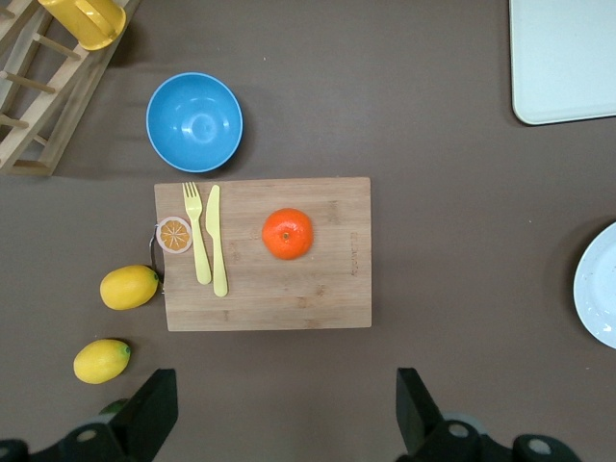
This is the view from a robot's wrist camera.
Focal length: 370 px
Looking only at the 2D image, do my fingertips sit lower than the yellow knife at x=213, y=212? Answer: Yep.
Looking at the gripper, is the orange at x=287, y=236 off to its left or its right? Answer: Left.
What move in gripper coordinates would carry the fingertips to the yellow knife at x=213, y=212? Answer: 139 millimeters to the left, 61 millimeters up and 410 millimeters forward.
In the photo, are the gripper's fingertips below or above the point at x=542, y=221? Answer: Below.
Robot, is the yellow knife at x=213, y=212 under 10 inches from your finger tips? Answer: Nope.
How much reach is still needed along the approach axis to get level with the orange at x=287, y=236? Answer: 360 millimeters.
